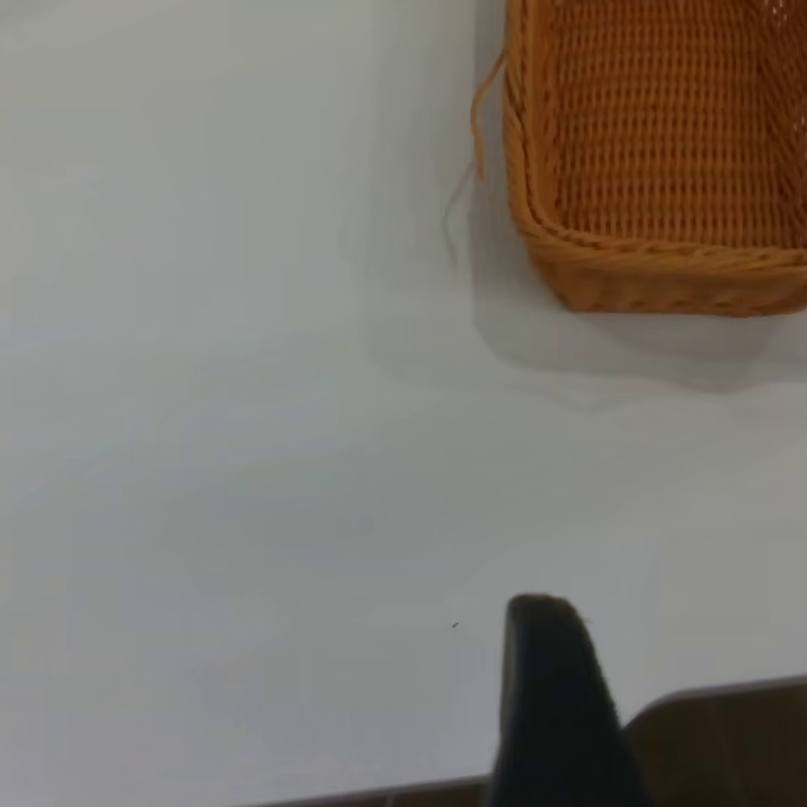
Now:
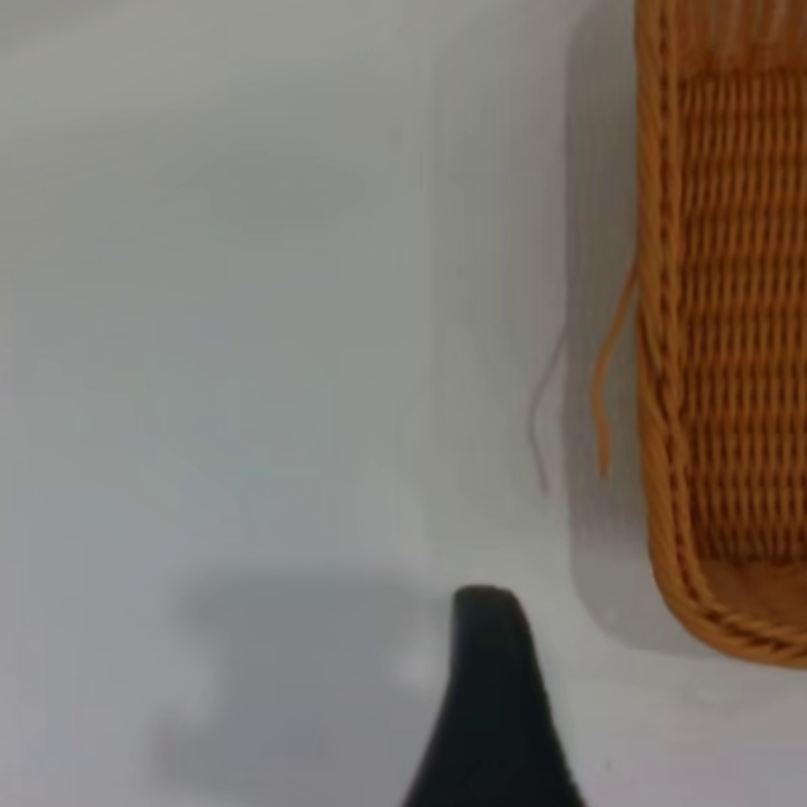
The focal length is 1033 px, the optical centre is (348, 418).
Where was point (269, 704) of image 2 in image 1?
[231, 402]
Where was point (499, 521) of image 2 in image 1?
[418, 283]
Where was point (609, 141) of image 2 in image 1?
[506, 50]
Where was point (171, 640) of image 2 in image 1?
[156, 358]
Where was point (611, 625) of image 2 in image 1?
[503, 351]
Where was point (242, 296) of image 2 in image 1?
[229, 141]
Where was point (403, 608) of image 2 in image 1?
[341, 339]
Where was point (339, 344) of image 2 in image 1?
[300, 170]
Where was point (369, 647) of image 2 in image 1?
[313, 365]
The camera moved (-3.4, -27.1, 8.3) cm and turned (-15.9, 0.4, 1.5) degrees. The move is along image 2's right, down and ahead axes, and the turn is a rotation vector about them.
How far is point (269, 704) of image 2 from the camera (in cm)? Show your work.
Match in image 1: (231, 402)
Lens distortion: small
Corrected for the turn = (231, 402) rotated by (15.9, -0.4, -1.5) degrees = (214, 110)
Parallax in y = 110 - 704 = -594 px
Pixels from centre = 110 - 418 = -308 px
Depth = (focal length * move down - pixels from centre * move ahead) / parallax = (1033 * (-27.1) - (-308) * 8.3) / (-594) = (-27994.3 - (-2556.4)) / (-594) = -25437.9 / (-594) = 42.8 cm
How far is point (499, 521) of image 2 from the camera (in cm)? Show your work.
Match in image 1: (418, 283)
Lens distortion: small
Corrected for the turn = (418, 283) rotated by (15.9, -0.4, -1.5) degrees = (408, -30)
Parallax in y = -30 - 521 = -551 px
Pixels from centre = -30 - 418 = -448 px
Depth = (focal length * move down - pixels from centre * move ahead) / parallax = (1033 * (-27.1) - (-448) * 8.3) / (-551) = (-27994.3 - (-3718.4)) / (-551) = -24275.9 / (-551) = 44.1 cm
